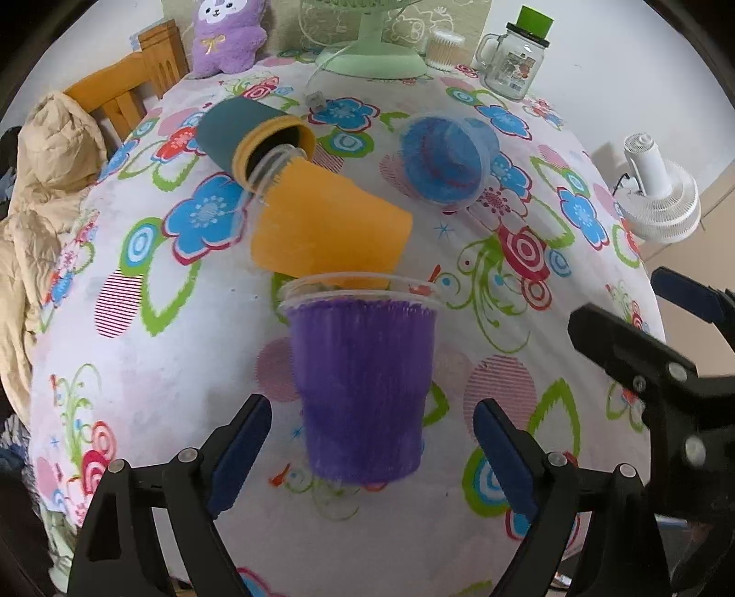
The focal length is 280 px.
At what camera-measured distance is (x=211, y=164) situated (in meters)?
0.204

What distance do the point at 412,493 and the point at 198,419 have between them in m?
0.133

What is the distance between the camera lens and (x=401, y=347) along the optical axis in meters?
0.103

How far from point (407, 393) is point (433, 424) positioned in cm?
6.1

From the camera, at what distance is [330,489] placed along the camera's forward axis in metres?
0.135

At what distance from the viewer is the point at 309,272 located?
0.456 feet

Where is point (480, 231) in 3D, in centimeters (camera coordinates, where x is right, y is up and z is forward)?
(8.7, 6.9, 20.1)

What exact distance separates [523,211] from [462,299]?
122 millimetres

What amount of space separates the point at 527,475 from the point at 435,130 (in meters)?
0.207

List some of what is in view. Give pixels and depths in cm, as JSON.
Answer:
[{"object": "purple cup", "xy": [360, 386], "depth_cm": 10.0}, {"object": "blue cup", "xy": [445, 155], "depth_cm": 18.9}, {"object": "dark teal cup", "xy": [248, 133], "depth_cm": 14.5}, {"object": "orange cup", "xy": [330, 230], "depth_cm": 12.5}]

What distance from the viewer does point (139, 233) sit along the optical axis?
0.570 ft

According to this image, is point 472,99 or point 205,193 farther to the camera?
point 472,99

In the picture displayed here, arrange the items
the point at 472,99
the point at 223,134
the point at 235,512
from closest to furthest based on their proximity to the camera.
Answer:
the point at 235,512, the point at 223,134, the point at 472,99

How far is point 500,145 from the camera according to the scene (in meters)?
0.252

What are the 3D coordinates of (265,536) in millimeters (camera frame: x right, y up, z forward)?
(-61, -126, 120)

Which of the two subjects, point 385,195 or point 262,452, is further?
point 385,195

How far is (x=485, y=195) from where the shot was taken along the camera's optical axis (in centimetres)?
21.8

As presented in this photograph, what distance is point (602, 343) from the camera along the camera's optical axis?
0.228 feet
